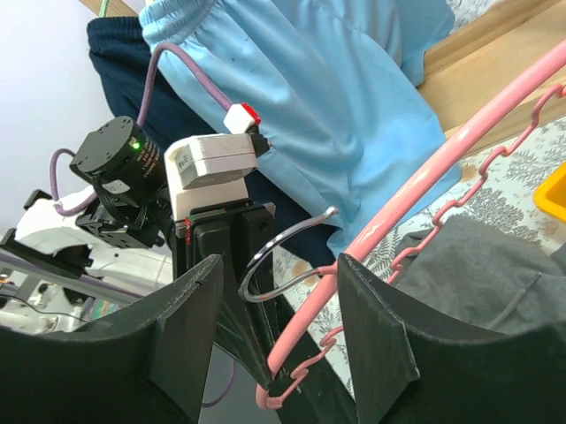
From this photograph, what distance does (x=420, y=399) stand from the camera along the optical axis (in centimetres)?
6.1

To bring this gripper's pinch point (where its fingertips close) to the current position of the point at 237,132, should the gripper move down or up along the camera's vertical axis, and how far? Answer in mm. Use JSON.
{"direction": "up", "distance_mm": 76}

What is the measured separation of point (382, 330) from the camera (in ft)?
0.25

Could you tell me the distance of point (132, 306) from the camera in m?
0.09

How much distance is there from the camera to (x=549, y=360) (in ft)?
0.11

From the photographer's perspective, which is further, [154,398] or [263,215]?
[263,215]

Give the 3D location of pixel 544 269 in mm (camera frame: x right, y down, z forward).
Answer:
(243, 50, 319)

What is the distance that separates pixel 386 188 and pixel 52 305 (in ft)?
4.02

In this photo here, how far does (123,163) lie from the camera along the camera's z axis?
25.9 cm

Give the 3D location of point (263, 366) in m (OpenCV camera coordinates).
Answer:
(-0.014, 0.104, 0.240)

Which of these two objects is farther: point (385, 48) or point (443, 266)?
point (385, 48)

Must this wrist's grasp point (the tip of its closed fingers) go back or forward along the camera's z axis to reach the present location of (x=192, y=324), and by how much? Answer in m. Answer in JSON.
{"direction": "back", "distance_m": 0.054}

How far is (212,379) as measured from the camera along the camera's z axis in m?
0.70

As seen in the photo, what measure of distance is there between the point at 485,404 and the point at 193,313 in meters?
0.07

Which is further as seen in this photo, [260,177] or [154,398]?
[260,177]

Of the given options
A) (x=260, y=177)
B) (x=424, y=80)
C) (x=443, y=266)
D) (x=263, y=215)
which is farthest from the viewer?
(x=424, y=80)

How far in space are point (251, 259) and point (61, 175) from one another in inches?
23.15

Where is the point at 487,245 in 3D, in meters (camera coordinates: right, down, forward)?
(0.211, 0.030, 0.355)

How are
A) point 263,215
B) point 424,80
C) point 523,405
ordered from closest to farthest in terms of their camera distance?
point 523,405, point 263,215, point 424,80

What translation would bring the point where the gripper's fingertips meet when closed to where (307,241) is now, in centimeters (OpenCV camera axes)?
(4.1, 2.3, 42.2)

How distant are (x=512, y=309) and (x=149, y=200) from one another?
0.35 m

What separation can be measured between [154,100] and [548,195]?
46.6 centimetres

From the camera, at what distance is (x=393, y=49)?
22.61 inches

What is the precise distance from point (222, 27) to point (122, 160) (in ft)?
0.79

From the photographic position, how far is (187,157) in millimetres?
208

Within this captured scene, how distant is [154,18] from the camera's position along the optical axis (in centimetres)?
36.3

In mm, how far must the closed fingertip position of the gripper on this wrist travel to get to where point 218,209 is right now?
112
